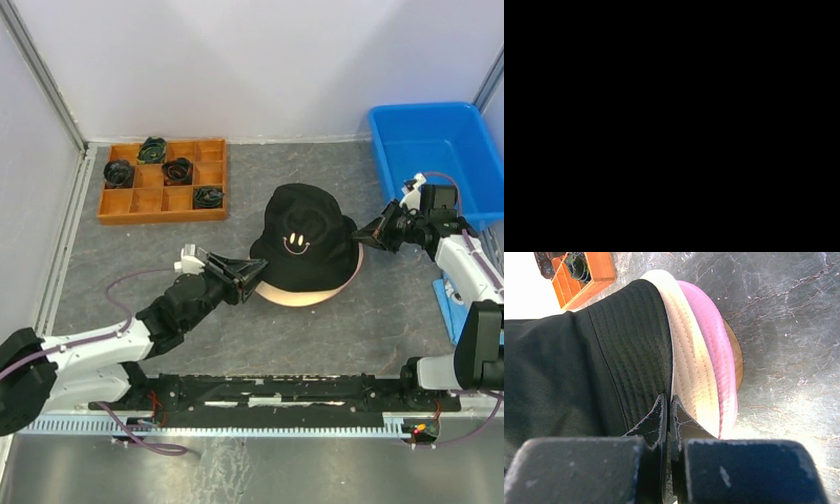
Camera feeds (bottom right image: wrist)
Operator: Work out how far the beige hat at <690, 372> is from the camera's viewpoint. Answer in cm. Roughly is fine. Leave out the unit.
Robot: 14
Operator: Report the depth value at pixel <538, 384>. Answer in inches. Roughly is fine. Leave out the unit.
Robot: 5
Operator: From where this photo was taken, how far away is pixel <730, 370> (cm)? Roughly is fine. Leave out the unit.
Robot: 14
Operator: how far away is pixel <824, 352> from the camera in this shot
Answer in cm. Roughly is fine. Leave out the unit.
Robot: 18
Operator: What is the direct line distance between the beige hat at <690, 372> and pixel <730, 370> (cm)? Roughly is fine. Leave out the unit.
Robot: 3
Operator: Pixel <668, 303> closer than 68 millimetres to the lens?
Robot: No
